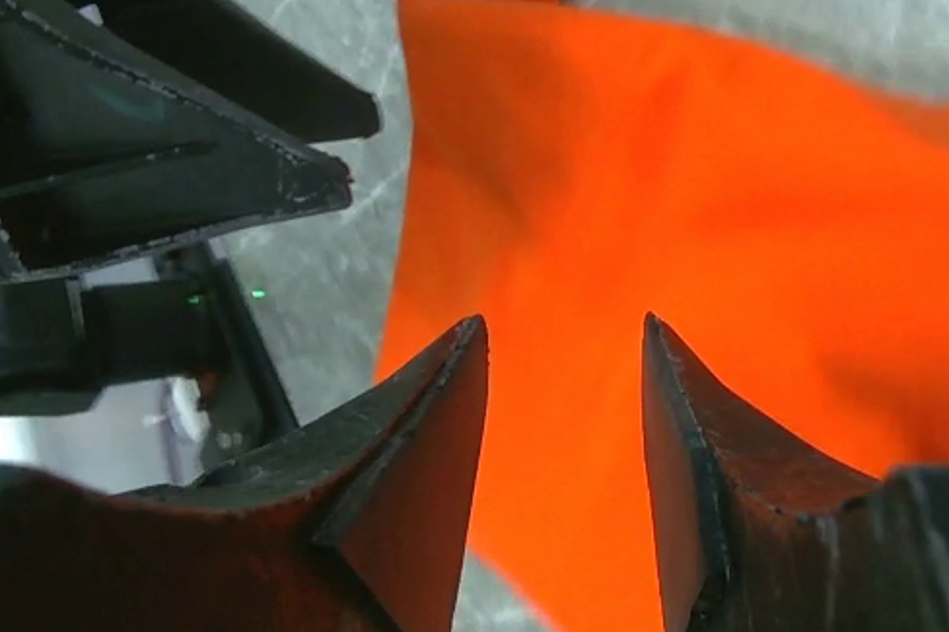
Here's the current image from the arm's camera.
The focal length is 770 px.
**Question:** Where is the cloth at [926, 282] left-right relative to the gripper fingers, and how far? Roughly is fine.
**Answer:** 8 cm right

**Question:** What's the depth of the cloth at [926, 282] in this frame? Roughly is fine.
**Answer:** roughly 17 cm

